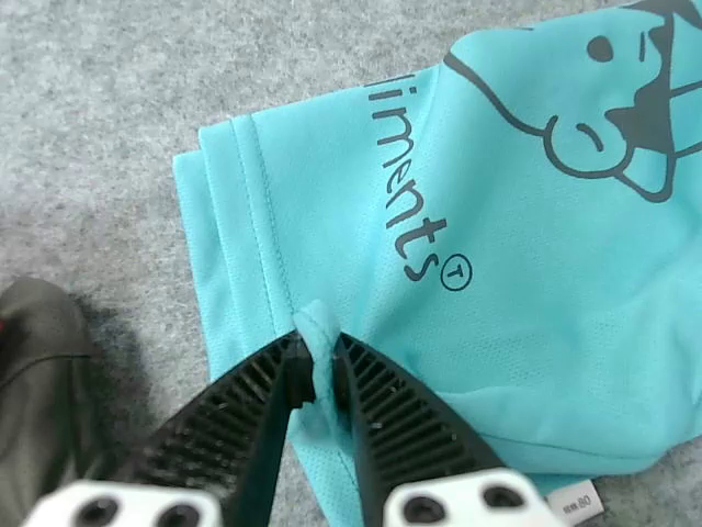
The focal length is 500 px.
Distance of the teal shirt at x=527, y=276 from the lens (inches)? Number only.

5.9

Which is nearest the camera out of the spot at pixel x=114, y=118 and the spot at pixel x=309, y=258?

spot at pixel x=309, y=258

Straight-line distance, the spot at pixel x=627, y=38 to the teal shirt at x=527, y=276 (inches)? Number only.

3.2

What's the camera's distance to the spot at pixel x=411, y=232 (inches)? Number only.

5.8

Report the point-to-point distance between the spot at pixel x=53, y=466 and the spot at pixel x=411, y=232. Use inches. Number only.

4.3

